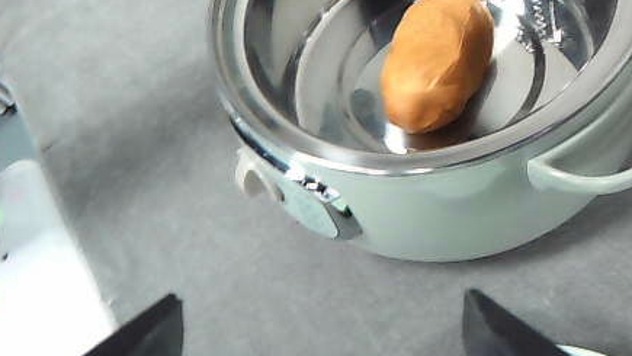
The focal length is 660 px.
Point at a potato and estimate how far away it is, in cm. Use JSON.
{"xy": [438, 61], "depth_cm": 36.6}
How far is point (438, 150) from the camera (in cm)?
30.4
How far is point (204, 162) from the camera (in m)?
0.51
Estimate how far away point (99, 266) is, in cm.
48.6
